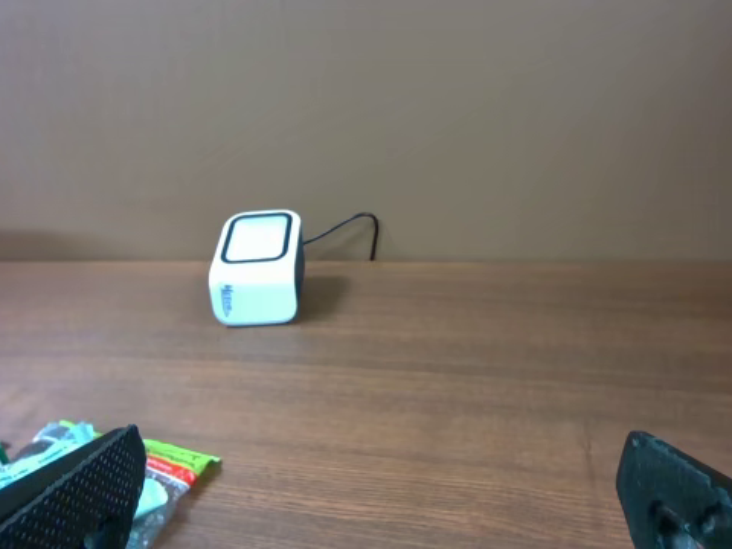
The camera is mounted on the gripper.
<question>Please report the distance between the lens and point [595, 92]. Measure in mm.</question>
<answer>The depth is 507 millimetres.</answer>
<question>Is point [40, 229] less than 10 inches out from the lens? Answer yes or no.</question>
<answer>no</answer>
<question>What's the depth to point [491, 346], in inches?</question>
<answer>17.7 inches.</answer>
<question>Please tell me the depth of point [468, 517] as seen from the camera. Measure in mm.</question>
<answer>It's about 290 millimetres away.</answer>
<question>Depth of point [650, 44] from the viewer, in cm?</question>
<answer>47.8 centimetres from the camera.</answer>
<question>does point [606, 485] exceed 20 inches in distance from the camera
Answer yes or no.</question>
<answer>no</answer>
